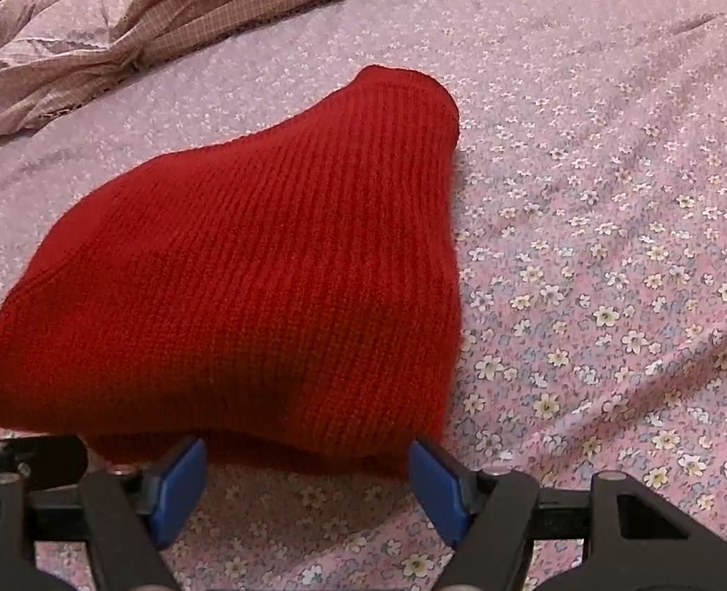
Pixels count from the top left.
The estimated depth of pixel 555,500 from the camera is 8.8 centimetres.
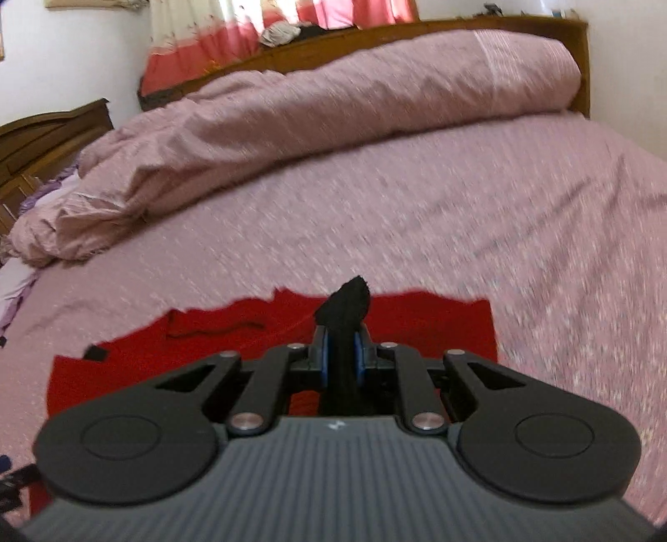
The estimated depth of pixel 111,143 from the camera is 82.6 centimetres.
